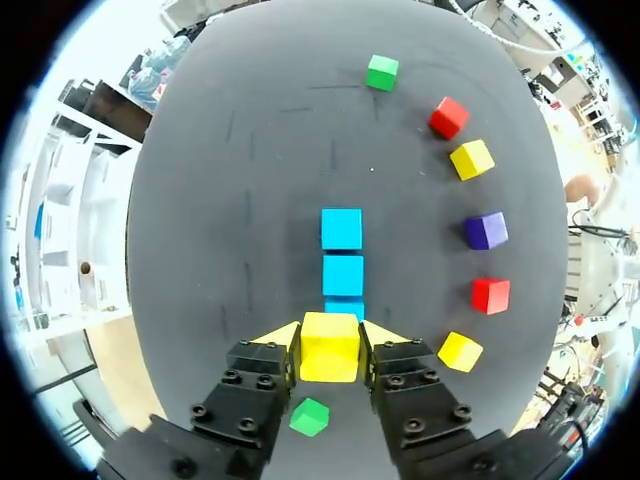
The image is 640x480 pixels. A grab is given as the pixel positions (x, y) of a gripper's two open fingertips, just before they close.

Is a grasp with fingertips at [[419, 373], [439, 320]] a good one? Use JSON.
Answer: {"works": false, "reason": "misses"}

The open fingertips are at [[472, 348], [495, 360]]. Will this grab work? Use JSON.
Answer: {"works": false, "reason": "finger_hits_object"}

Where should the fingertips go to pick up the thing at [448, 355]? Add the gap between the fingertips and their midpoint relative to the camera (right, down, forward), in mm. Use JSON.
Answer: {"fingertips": [[424, 370], [484, 326]], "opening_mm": 81, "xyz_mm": [132, 109, 170]}

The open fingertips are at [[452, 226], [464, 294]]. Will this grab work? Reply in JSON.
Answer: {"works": false, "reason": "misses"}

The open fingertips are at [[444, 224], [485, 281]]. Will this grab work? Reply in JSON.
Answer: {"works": false, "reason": "slips"}

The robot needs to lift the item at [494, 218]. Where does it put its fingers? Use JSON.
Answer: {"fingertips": [[471, 196], [491, 264]]}

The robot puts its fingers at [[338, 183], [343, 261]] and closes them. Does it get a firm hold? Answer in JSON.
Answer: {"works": false, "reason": "blocked"}

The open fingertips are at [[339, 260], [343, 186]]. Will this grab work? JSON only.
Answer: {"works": false, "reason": "blocked"}

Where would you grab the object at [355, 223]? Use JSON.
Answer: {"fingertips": [[311, 230], [370, 231]]}

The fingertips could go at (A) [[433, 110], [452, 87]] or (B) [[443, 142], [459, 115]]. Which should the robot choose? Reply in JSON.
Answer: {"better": "B", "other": "finger_hits_object"}

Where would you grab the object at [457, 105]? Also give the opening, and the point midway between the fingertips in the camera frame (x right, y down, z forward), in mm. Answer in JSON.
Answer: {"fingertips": [[425, 107], [463, 137]], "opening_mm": 53, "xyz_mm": [125, -133, 175]}

